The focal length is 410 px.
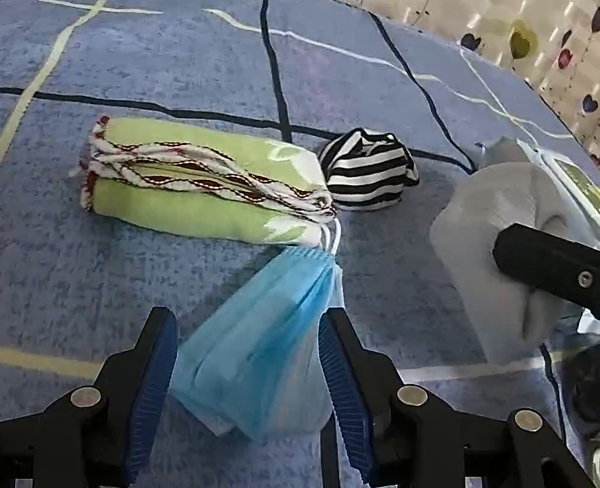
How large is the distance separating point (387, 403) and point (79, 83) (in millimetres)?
243

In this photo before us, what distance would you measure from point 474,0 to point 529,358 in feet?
1.95

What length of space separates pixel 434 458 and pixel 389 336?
0.400 ft

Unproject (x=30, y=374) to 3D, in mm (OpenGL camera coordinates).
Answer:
(-96, -50, -118)

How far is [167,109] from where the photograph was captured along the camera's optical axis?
0.23 m

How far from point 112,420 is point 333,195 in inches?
6.74

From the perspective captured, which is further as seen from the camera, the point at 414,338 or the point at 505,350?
the point at 414,338

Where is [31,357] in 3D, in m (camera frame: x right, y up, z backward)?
(-0.098, -0.044, -0.122)

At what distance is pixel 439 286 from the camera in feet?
0.73

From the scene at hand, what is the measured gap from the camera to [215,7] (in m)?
0.34

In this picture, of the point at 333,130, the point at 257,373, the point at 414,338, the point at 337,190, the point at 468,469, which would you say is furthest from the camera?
the point at 333,130

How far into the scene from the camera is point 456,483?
61 millimetres

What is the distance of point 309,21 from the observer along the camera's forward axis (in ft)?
1.28

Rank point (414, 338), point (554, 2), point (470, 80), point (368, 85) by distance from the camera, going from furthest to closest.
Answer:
1. point (554, 2)
2. point (470, 80)
3. point (368, 85)
4. point (414, 338)

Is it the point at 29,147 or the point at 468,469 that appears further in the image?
the point at 29,147

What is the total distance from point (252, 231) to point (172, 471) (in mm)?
107

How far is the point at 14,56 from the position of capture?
205 mm

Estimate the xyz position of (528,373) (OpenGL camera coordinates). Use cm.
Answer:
(14.1, -7.9, -20.9)

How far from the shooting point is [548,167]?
0.826 feet

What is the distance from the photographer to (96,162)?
14.8 centimetres

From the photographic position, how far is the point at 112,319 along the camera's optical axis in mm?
145

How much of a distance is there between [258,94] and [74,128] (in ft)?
0.42

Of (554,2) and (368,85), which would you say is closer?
(368,85)
